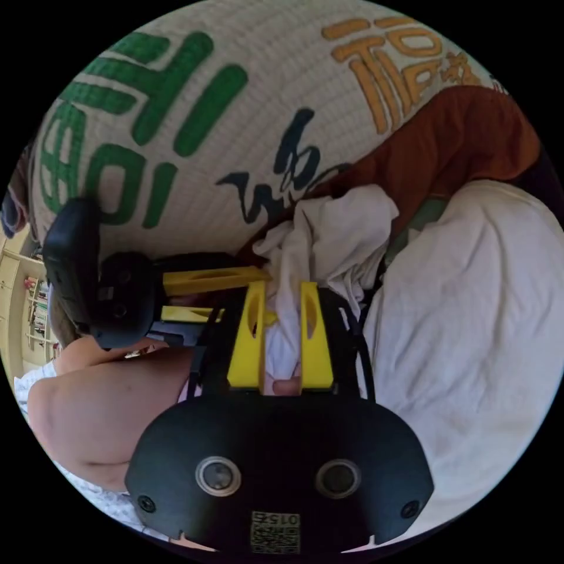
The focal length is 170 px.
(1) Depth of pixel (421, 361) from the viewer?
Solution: ~89 mm.
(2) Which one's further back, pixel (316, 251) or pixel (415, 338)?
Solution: Pixel (316, 251).
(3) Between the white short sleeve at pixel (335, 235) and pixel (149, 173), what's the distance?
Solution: ~168 mm.
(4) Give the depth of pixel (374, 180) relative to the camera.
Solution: ~147 mm.
